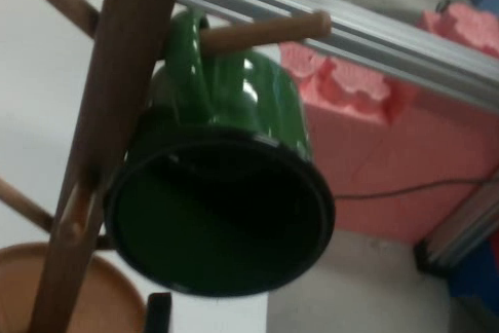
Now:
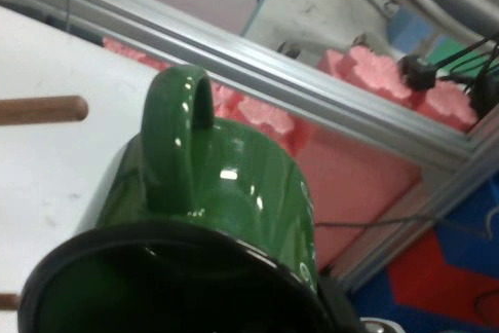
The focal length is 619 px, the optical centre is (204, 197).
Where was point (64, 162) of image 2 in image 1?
hidden
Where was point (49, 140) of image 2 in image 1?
hidden
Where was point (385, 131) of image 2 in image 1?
[492, 90]
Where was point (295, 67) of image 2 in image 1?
[394, 28]
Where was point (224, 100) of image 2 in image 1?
[316, 69]
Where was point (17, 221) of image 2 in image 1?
hidden
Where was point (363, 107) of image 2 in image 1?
[469, 66]
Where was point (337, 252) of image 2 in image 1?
[434, 222]
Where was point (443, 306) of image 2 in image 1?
out of view
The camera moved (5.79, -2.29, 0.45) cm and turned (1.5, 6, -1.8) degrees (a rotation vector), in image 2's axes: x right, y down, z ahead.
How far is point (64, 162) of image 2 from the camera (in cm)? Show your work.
In image 1: hidden, so can't triangulate
Estimated depth ≈ 62.4 cm
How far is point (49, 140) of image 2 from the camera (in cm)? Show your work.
In image 1: hidden, so can't triangulate
Estimated depth ≈ 63.7 cm
